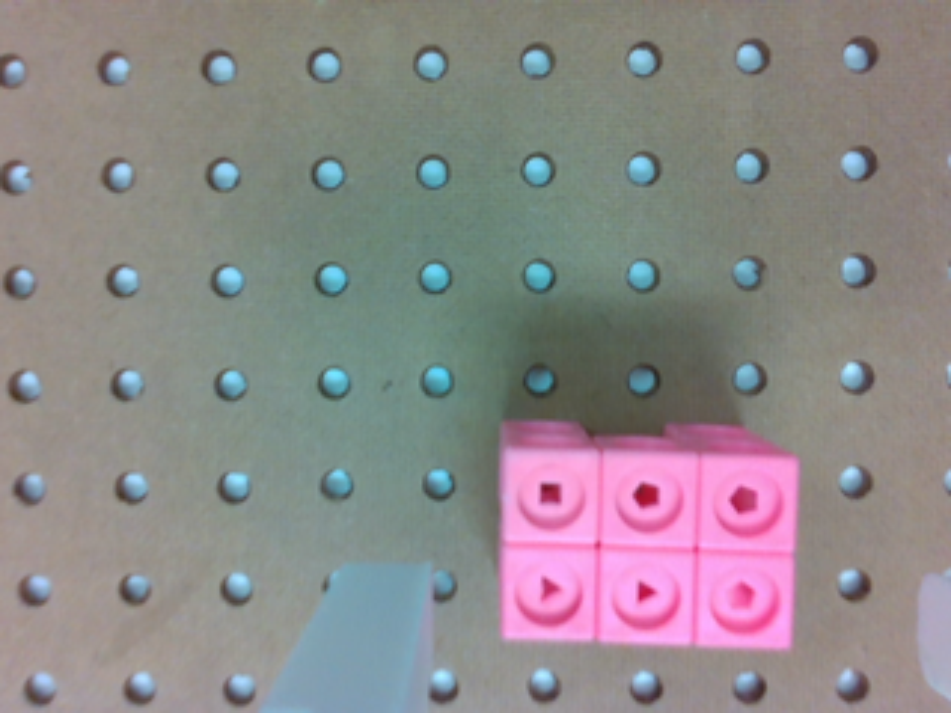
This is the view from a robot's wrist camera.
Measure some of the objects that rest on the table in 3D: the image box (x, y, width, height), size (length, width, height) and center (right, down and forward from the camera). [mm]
1. pink toy block: [499, 422, 101, 122]; [20, 20, 40]; [15, 26, 202] mm

